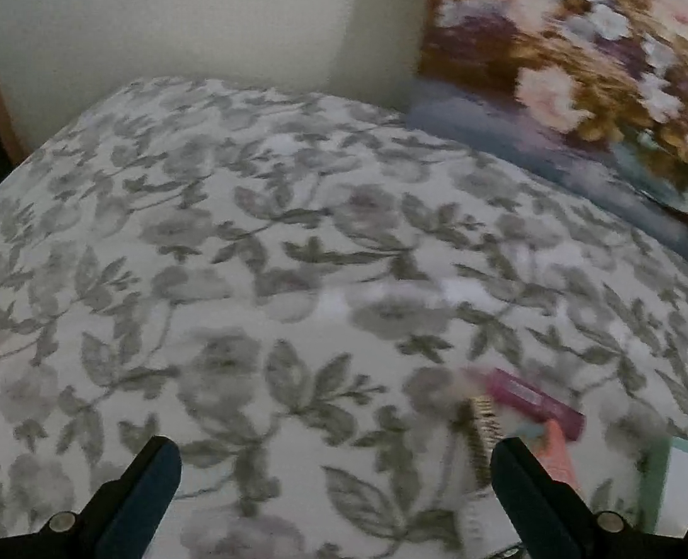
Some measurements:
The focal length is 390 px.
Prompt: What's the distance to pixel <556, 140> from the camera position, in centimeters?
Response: 36.8 centimeters.

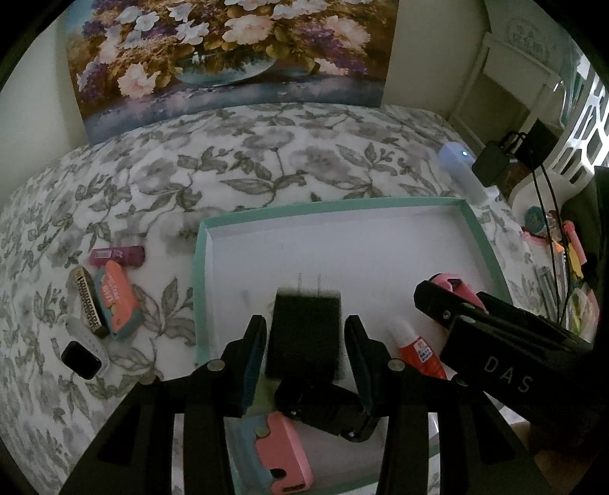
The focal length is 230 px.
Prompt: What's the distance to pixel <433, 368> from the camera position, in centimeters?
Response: 15.1 centimeters.

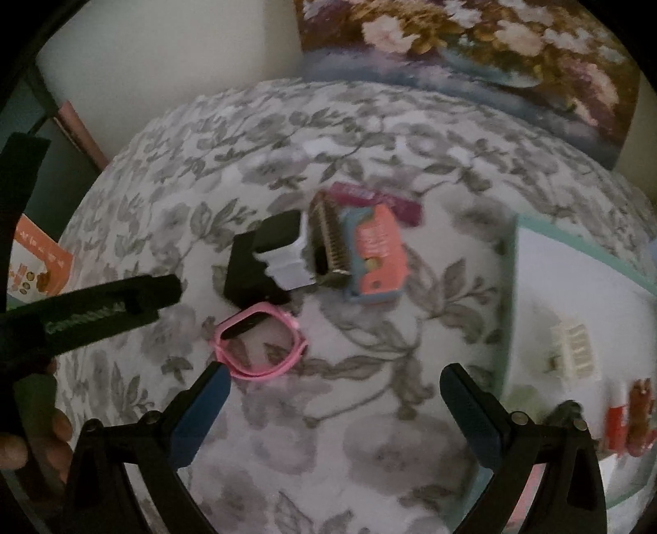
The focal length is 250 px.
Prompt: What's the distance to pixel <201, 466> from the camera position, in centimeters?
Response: 13.8 centimeters.

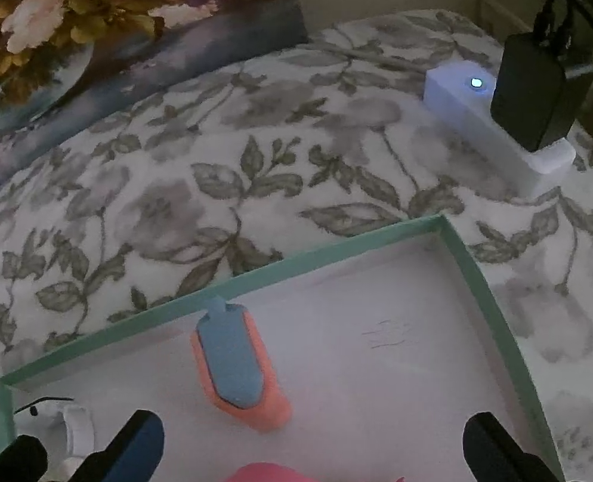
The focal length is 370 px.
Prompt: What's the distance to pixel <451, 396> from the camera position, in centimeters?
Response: 14.9 centimeters.

